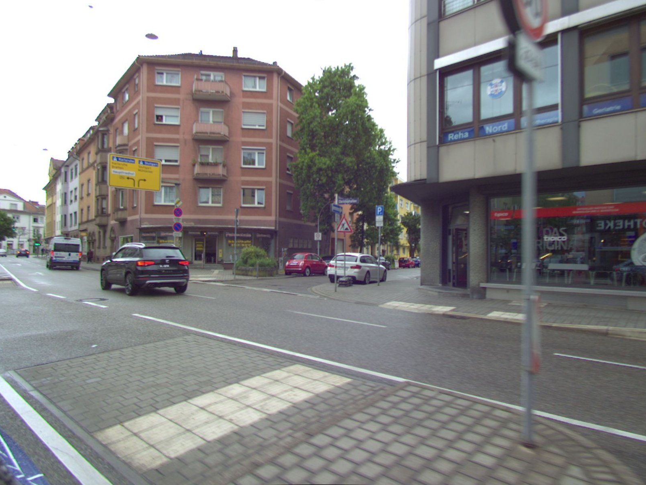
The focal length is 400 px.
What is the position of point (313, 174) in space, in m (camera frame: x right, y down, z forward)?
(-0.71, -5.12, 31.31)

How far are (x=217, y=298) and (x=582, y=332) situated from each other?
37.0 ft

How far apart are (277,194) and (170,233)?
922 centimetres

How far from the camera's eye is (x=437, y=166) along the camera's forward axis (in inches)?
471

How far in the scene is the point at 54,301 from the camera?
13869mm

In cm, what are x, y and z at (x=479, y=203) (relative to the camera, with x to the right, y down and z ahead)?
(476, -114, 1226)

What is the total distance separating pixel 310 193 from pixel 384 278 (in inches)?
495

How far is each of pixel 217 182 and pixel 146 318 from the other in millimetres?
23599

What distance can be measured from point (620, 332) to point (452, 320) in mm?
3440

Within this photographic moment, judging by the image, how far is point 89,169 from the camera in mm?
48602

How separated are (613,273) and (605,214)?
1.49 meters

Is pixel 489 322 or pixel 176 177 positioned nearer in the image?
pixel 489 322

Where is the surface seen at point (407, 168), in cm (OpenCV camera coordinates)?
(272, -231, 1300)

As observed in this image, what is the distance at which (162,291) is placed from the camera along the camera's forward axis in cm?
1154

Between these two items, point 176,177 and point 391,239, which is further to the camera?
point 391,239

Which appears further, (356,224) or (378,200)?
(356,224)

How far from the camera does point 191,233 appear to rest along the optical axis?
2977 cm

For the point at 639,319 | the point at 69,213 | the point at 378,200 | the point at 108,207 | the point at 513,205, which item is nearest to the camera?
the point at 639,319

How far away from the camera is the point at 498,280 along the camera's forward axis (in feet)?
39.6

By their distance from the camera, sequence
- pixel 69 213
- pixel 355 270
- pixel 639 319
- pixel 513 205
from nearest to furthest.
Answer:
1. pixel 639 319
2. pixel 513 205
3. pixel 355 270
4. pixel 69 213

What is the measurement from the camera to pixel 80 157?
52656 millimetres

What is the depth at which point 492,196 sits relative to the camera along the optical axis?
1198cm

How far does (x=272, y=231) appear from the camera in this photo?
33.8 m
